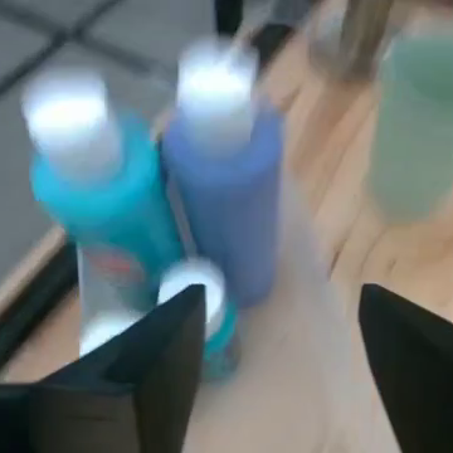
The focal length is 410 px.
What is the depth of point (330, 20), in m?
0.393
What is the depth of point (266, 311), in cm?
26.5
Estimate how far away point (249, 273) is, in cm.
21.7
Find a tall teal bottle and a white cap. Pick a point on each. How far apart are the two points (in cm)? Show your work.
Tall teal bottle: pixel (97, 184), depth ≈ 14.8 cm
White cap: pixel (72, 126), depth ≈ 13.0 cm
Difference in the image plane ≈ 1.6 cm
Depth difference = 14.8 - 13.0 = 1.8 cm
Straight-line distance = √(difference in the image plane² + depth difference²) = √(1.6² + 1.8²) = 2.4 cm
